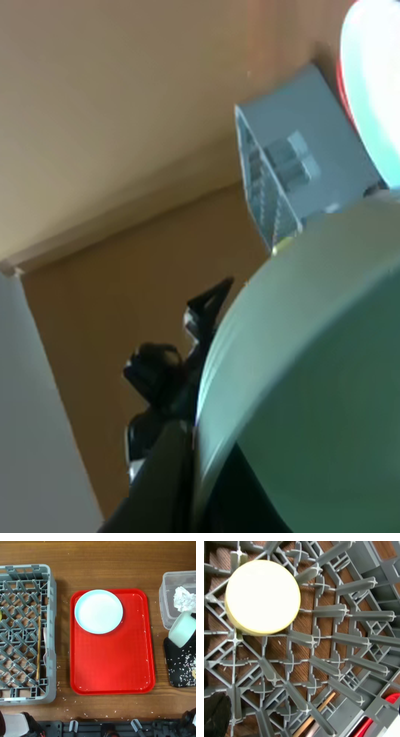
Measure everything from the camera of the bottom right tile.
How wide must the gripper open to fit around the small yellow cup at pixel (263, 598)? Tell me briefly.
2.2 inches, roughly.
Can you tell how far the chopsticks at pixel (326, 702) is from the camera? Tell me briefly.
Looks like 11.4 inches.
How far is the chopsticks at pixel (326, 702) to the small yellow cup at pixel (263, 598)? Tell me briefly.
Around 8.4 inches, point to point.
